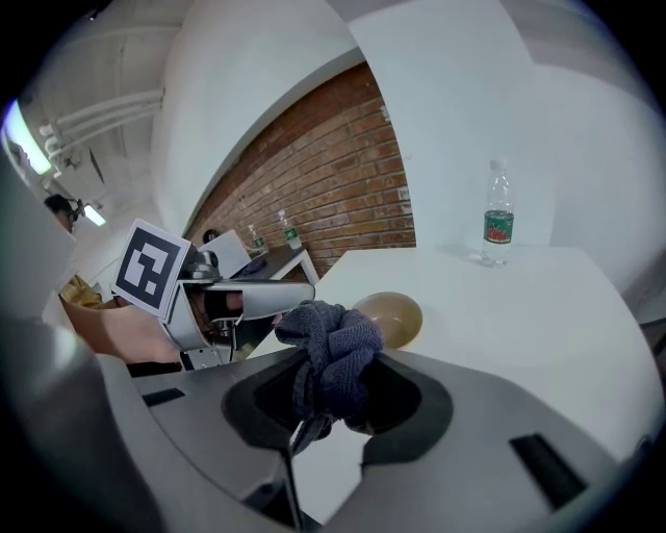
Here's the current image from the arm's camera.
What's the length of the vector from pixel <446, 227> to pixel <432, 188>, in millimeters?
The distance is about 110 millimeters.

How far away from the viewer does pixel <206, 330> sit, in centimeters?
10.2 centimeters or so.

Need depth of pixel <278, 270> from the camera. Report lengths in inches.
Roughly 29.0 inches.

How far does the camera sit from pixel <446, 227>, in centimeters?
Somewhere near 36.7 centimeters.

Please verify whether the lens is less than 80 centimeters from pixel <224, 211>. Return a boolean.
False

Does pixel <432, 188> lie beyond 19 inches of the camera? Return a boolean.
False

